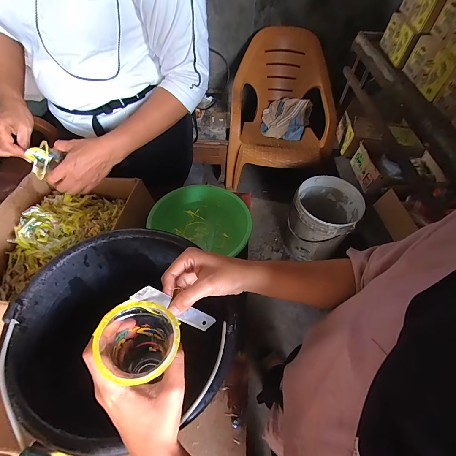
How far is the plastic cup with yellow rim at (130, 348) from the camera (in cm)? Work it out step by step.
Edges: (90, 342), (180, 342)
Real span: about 9.5 cm
Span in the image = 180 - 90 = 90 px
Focal length: about 270 px
Distance from the camera = focal length * real span / span in the image = 270 * 9.5 / 90 = 28.5 cm
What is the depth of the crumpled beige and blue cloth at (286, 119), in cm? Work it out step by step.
Edges: (261, 119), (309, 119)
Real span: about 28.6 cm
Span in the image = 309 - 261 = 48 px
Distance from the camera = focal length * real span / span in the image = 270 * 28.6 / 48 = 160.9 cm
